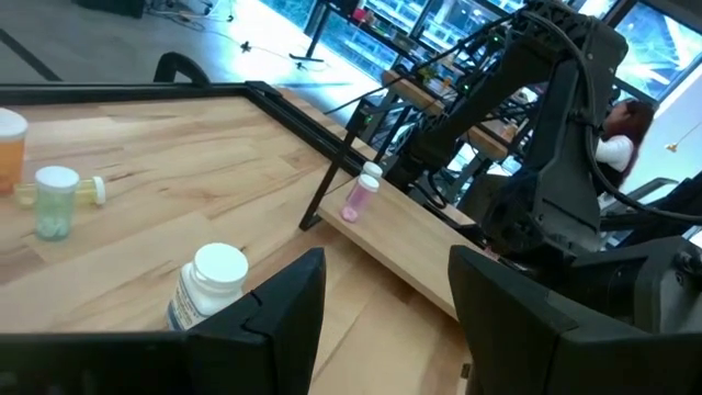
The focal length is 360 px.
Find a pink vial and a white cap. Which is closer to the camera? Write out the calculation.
Pink vial: pixel (366, 185), depth ≈ 43.7 cm
White cap: pixel (57, 177), depth ≈ 27.6 cm
Compare the depths: 27.6 < 43.7
Closer to the camera: white cap
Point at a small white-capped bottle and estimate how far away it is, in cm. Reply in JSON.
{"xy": [213, 275], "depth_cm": 25.0}
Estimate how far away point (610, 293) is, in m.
0.180
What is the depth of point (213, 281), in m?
0.249
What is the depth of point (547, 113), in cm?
30.6
